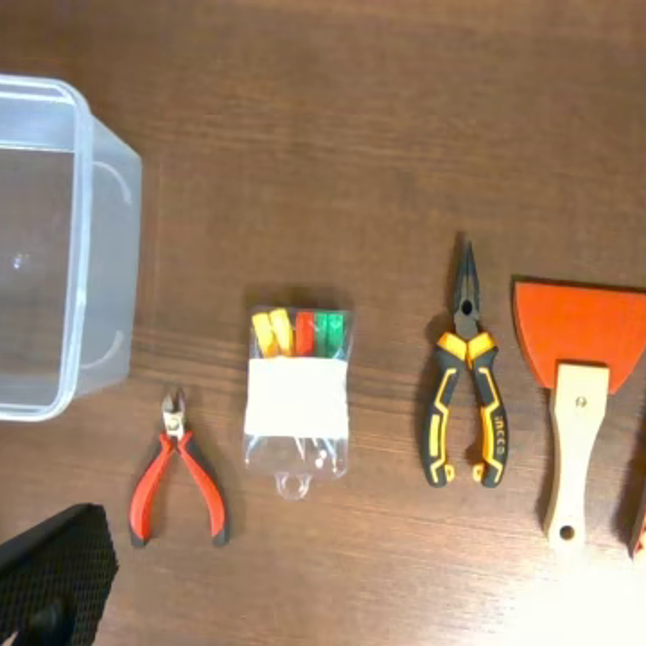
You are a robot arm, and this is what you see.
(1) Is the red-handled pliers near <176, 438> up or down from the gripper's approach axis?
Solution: Down.
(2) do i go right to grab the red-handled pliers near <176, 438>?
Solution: No.
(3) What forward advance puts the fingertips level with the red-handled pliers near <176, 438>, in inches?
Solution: About 10.2 in.
